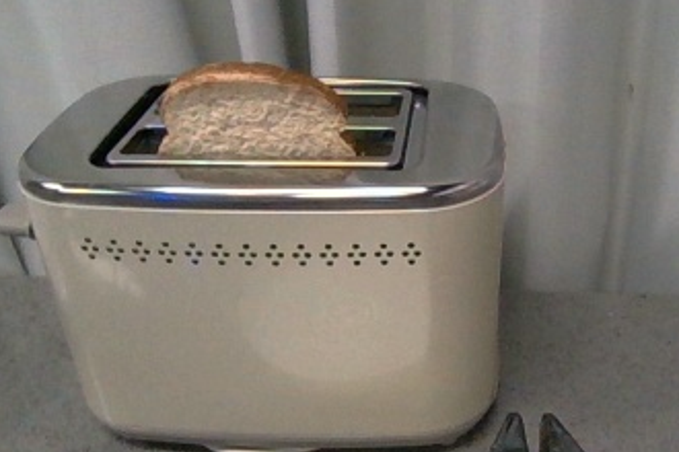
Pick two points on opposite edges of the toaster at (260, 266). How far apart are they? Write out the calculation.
True size ≈ 23.6 cm
Endpoints: (46, 266), (498, 266)
Apparent size = 498 - 46 = 452 px
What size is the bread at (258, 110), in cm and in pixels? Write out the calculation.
True size ≈ 9.1 cm
Endpoints: (161, 110), (344, 110)
Apparent size = 344 - 161 = 183 px
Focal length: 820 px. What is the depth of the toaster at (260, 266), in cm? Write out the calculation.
Distance = focal length × true size / apparent size = 820 × 23.6 / 452 = 42.8 cm
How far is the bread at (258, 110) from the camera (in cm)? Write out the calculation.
Distance = focal length × true size / apparent size = 820 × 9.1 / 183 = 40.8 cm
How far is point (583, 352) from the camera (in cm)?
57.4
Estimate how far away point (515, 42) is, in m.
0.565
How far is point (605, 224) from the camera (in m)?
0.663
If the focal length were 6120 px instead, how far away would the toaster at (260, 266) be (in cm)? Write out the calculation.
Distance = focal length × true size / apparent size = 6120 × 23.6 / 452 = 319.5 cm
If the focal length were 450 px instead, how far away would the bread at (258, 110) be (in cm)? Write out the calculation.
Distance = focal length × true size / apparent size = 450 × 9.1 / 183 = 22.4 cm
